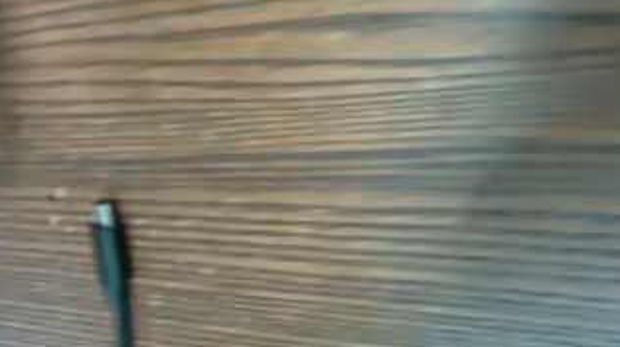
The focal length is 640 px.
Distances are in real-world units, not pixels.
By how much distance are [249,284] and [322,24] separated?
8.0cm

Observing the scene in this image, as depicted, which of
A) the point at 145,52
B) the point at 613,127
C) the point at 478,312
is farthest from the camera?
the point at 145,52

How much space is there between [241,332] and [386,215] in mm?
63

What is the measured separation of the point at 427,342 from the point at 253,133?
0.244 feet

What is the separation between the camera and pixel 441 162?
0.518ft

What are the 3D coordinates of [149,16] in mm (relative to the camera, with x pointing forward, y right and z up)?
(185, -45, 44)

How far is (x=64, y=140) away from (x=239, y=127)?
0.07 metres

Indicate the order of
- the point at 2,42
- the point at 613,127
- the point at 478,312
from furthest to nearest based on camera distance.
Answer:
the point at 2,42 > the point at 478,312 > the point at 613,127

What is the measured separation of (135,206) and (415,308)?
0.09 m

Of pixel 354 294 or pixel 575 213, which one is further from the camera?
pixel 354 294

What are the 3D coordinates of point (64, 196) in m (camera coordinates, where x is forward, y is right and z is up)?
(0.216, -0.080, -0.007)

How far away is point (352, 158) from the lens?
6.62 inches

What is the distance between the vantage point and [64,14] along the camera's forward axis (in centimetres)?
19.8

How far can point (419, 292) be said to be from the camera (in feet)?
0.55

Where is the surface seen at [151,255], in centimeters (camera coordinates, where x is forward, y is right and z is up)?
(20.6, -5.0, -2.6)

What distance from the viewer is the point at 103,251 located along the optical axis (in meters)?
0.21

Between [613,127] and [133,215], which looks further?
[133,215]

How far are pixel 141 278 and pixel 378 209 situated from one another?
0.285 ft

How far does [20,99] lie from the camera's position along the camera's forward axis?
21.4 cm

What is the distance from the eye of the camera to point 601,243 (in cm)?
14.6

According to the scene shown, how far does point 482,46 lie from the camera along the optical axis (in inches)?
5.78

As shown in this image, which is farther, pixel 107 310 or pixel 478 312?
pixel 107 310

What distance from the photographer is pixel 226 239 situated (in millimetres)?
192
